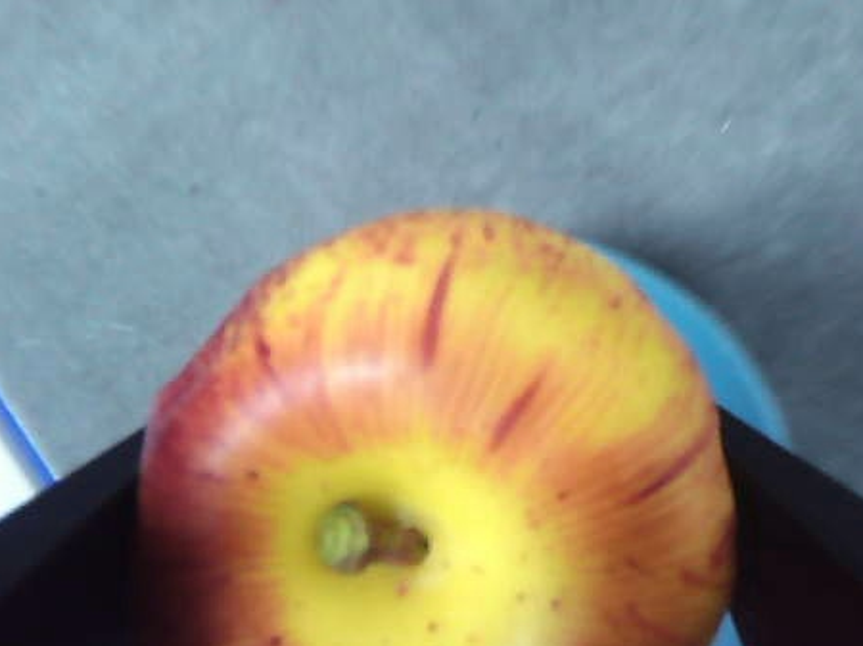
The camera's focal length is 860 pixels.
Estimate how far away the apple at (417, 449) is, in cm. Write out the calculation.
Physical span ≈ 6.2 cm
Edge pixels: (144, 449), (722, 449)
Span in the image = 722 - 144 = 578 px
Distance = focal length · physical span / span in the image = 860 · 6.2 / 578 = 9.2 cm
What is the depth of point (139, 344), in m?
0.27
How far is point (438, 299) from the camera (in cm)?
8.6
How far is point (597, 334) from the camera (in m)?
0.09
